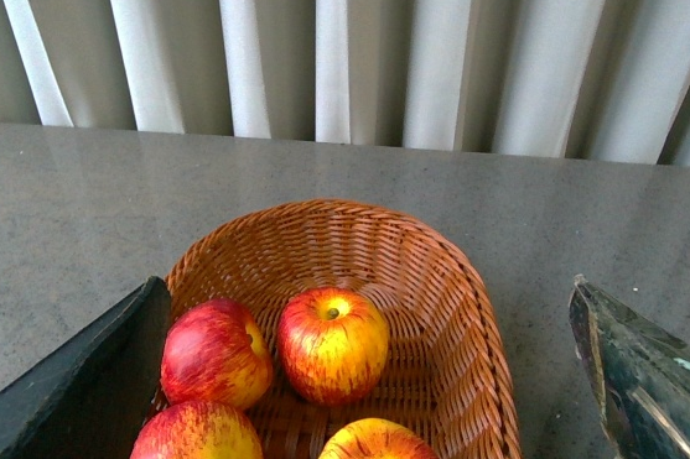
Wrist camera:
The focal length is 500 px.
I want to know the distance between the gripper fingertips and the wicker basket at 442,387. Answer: roughly 25.8 cm
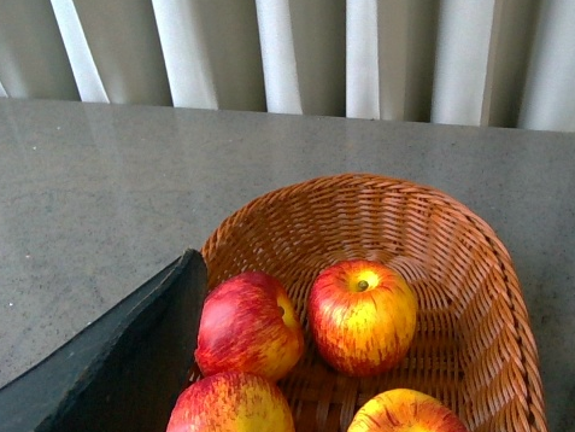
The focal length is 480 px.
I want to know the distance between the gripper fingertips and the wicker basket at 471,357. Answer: roughly 25.5 cm
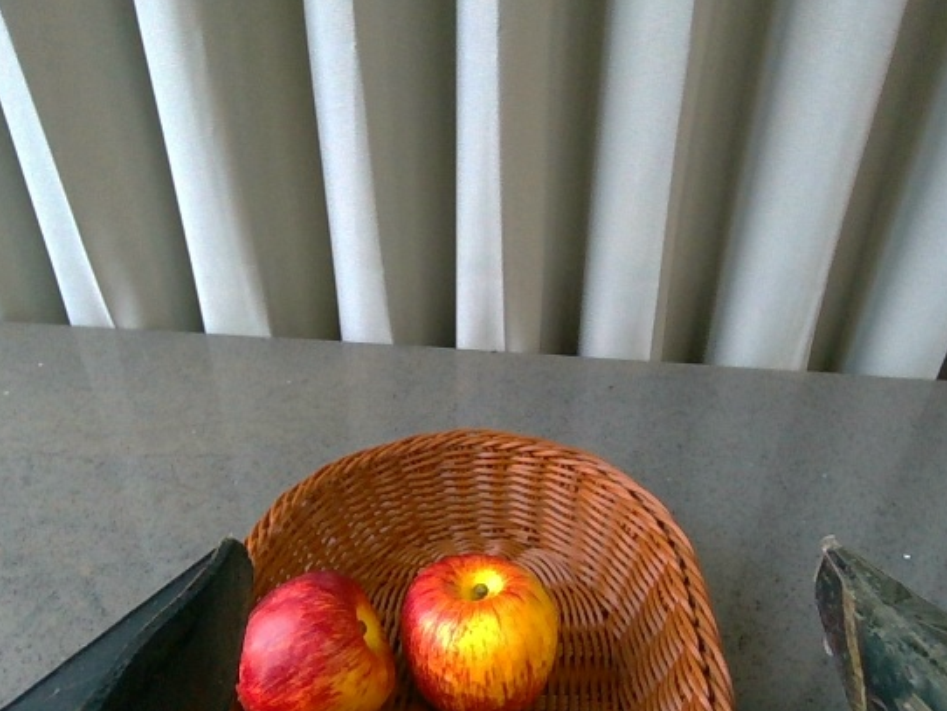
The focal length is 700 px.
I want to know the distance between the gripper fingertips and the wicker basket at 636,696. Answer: roughly 25.6 cm
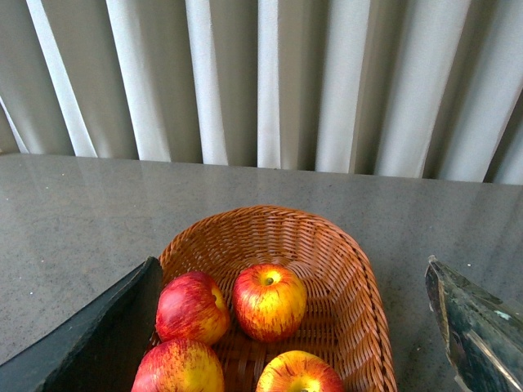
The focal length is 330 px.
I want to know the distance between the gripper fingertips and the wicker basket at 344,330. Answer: roughly 25.5 cm
